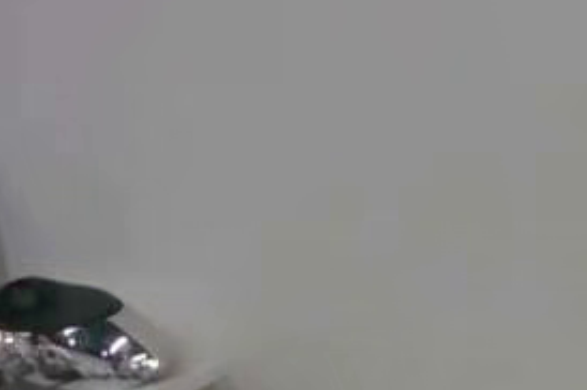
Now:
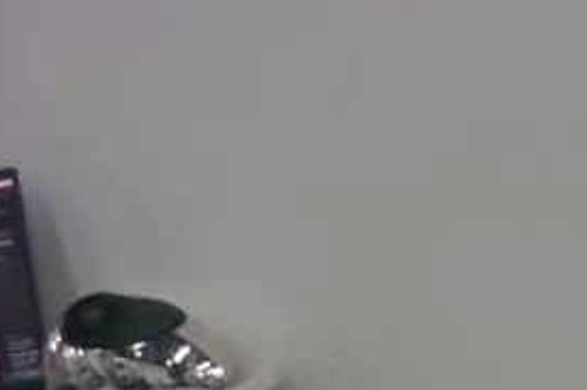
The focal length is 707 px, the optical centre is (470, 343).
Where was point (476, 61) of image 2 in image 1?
[433, 62]
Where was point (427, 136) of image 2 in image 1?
[381, 134]
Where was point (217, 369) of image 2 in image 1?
[152, 361]
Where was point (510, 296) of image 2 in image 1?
[458, 300]
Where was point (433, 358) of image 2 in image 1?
[377, 360]
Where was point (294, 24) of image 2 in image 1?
[252, 15]
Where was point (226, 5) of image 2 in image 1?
out of view
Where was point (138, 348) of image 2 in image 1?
[69, 334]
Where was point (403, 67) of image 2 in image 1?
[360, 64]
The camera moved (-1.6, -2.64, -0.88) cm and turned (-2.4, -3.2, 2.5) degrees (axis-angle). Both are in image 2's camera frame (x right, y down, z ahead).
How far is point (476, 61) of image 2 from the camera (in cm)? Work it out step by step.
Match in image 1: (433, 62)
Lens distortion: small
Corrected for the turn = (433, 62) rotated by (2.4, 3.2, -2.5) degrees = (459, 29)
Parallax in y = 29 - 61 = -32 px
Pixels from centre = 29 - 343 = -314 px
Depth = (focal length × move down - pixels from centre × move ahead) / parallax = (707 × (-2.64) - (-314) × (-0.88)) / (-32) = (-1866.48 - 276.32) / (-32) = -2142.8 / (-32) = 67.0 cm
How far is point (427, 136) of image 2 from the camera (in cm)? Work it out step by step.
Match in image 1: (381, 134)
Lens distortion: small
Corrected for the turn = (381, 134) rotated by (2.4, 3.2, -2.5) degrees = (410, 106)
Parallax in y = 106 - 136 = -30 px
Pixels from centre = 106 - 343 = -237 px
Depth = (focal length × move down - pixels from centre × move ahead) / parallax = (707 × (-2.64) - (-237) × (-0.88)) / (-30) = (-1866.48 - 208.56) / (-30) = -2075.04 / (-30) = 69.2 cm
